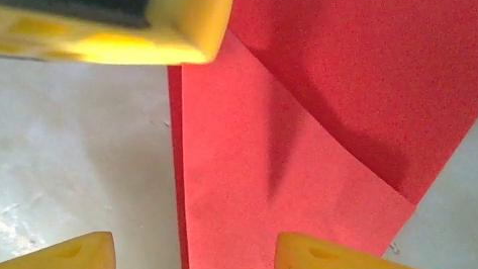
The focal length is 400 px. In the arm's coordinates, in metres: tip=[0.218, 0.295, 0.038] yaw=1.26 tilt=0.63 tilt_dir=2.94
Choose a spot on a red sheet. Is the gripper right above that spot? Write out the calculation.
Red sheet: pixel (373, 27)
Spot straight below the gripper: (203, 233)
Gap right in the image ~ 0.056 m
Gap up in the image ~ 0.063 m
Image right, in the arm's axes = (cos(yaw), sin(yaw)) = (cos(1.26), sin(1.26)) = (0.306, 0.952)
Image up, in the arm's axes = (-sin(yaw), cos(yaw)) = (-0.952, 0.306)
Move = gap right * image right + gap up * image up = 0.056 * (0.306, 0.952) + 0.063 * (-0.952, 0.306) = (-0.043, 0.073) m
Target = tip + move = (0.218, 0.295) + (-0.043, 0.073) = (0.175, 0.368) m
Length of the move = sqrt((-0.043)**2 + 0.073**2) = 0.085 m
Lined up (within 0.02 m)? 0.085 >= 0.02, so no
